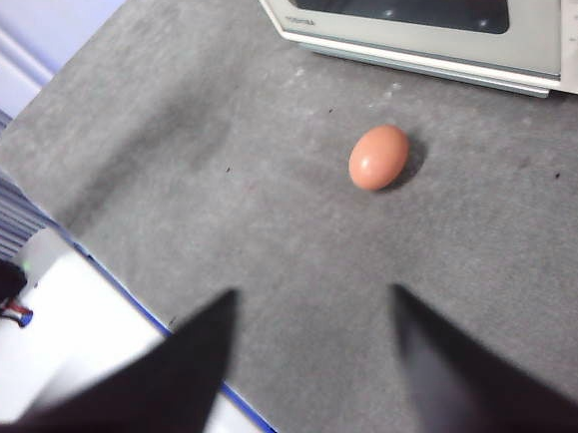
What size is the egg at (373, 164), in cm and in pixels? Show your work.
Actual span ≈ 5.7 cm
Edges: (358, 187), (398, 128)
Span in the image = √((398 - 358)² + (187 - 128)²) = 71 px
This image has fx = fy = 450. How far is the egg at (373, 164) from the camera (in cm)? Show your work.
Distance from the camera = focal length · actual span / span in the image = 450 · 5.7 / 71 = 36.1 cm
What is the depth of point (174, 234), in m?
0.452
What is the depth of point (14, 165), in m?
0.659
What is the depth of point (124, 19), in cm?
76.0
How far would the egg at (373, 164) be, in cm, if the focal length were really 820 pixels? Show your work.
Distance from the camera = focal length · actual span / span in the image = 820 · 5.7 / 71 = 65.8 cm
